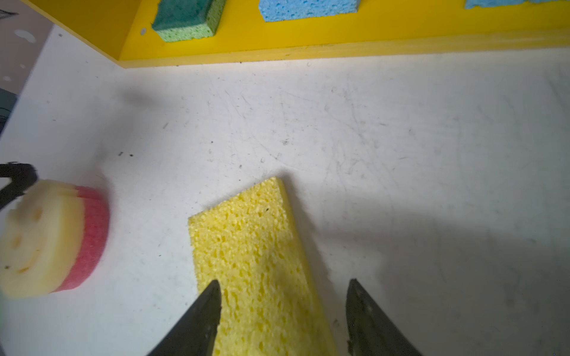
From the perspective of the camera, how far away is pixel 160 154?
0.651 feet

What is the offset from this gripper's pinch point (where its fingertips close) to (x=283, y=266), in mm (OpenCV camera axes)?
(1, -1, 20)

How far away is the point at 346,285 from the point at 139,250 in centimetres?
18.0

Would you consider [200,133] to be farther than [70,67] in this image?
No

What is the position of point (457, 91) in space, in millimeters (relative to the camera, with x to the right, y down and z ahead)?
(102, -46, 117)

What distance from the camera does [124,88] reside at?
25.0cm

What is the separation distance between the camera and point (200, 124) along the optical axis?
0.187m

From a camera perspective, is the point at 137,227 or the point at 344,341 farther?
the point at 137,227

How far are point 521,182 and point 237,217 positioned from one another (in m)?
0.155

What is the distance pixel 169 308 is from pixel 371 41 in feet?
0.770

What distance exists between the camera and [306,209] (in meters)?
0.135

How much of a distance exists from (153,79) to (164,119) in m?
0.061

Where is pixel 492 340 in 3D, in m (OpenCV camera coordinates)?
(0.095, 0.071, 0.091)

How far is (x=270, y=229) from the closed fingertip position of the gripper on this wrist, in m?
0.035

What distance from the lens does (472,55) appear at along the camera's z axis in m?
0.119

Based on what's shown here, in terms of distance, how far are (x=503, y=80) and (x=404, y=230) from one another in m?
0.095

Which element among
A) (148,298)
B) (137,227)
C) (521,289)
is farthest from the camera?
(137,227)

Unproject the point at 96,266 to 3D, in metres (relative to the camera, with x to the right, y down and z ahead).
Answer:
(-0.188, 0.086, 0.199)

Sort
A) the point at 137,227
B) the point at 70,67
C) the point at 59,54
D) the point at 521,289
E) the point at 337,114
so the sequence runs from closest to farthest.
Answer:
the point at 521,289
the point at 337,114
the point at 137,227
the point at 70,67
the point at 59,54

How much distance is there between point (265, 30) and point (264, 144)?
9.1 centimetres

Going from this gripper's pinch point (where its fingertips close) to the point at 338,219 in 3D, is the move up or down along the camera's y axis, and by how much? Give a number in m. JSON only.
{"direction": "up", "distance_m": 0.024}

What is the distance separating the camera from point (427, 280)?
0.338 feet

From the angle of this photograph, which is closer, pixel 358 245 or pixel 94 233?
pixel 358 245

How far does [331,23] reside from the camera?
14.5cm

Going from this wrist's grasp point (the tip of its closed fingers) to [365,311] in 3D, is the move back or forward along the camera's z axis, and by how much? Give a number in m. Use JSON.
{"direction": "back", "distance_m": 0.022}

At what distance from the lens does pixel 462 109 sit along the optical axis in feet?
0.376

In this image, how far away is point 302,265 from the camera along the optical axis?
11.3 centimetres
